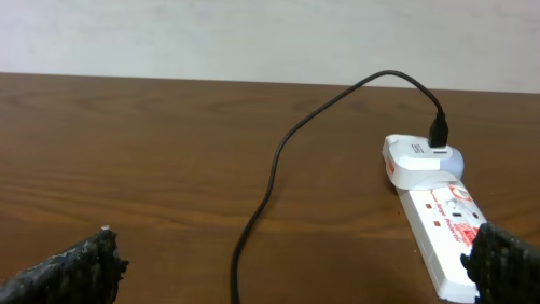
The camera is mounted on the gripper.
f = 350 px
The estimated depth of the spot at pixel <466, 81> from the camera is 0.59 m.
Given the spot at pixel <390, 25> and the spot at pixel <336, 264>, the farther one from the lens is the spot at pixel <390, 25>.
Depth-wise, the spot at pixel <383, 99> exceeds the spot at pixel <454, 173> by 0.22 m.
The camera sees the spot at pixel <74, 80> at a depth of 0.62 m.
